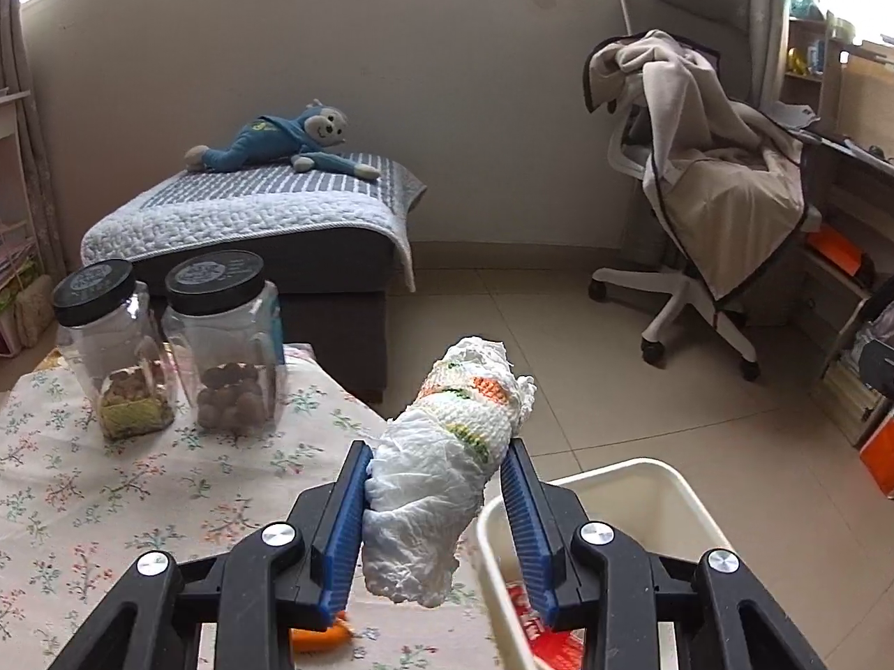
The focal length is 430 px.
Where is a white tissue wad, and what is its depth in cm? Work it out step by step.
Position in the image: (435, 460)
Edges: (378, 442), (483, 489)
Size in pixels = √((483 - 378)² + (489 - 442)²) = 115 px
Real size ≈ 2.9 cm
Depth = focal length × real size / size in pixels = 430 × 2.9 / 115 = 10.8 cm
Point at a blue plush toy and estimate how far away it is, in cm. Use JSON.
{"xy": [268, 139], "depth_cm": 79.3}
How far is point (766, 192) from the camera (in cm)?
64.6
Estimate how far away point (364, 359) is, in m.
0.742
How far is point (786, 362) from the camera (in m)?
1.039
